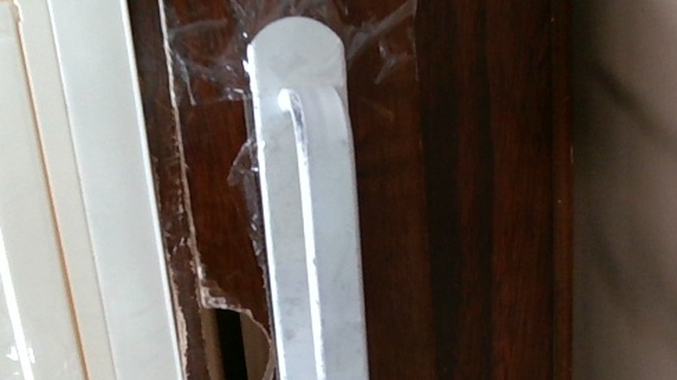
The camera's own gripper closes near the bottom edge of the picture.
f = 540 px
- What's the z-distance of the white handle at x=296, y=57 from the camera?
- roughly 6.0 inches
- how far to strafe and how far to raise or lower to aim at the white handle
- left: 0.3 inches, up: 3.7 inches
